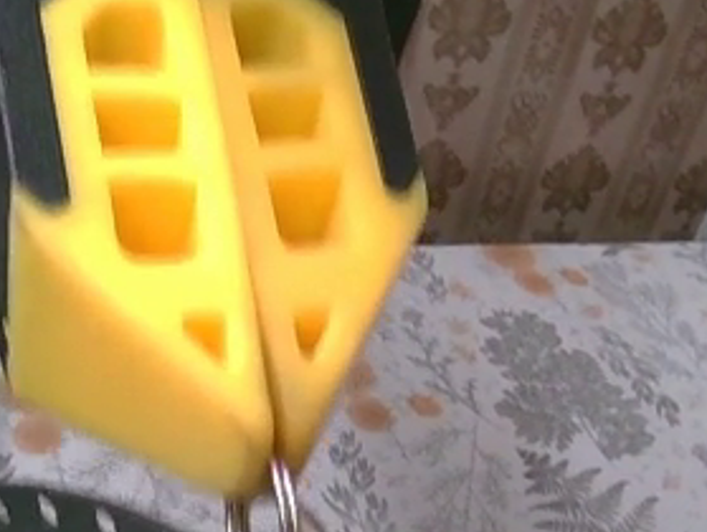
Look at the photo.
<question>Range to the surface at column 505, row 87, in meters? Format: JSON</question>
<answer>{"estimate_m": 0.821}</answer>
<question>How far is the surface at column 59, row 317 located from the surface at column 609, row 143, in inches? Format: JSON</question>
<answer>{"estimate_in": 32.5}</answer>
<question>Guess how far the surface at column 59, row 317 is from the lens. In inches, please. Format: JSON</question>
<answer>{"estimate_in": 4.3}</answer>
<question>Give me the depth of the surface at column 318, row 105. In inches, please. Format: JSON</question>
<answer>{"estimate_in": 5.1}</answer>
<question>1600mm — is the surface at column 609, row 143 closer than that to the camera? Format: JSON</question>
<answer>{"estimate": true}</answer>
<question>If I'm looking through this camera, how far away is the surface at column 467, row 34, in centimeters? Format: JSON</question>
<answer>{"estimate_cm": 78.3}</answer>
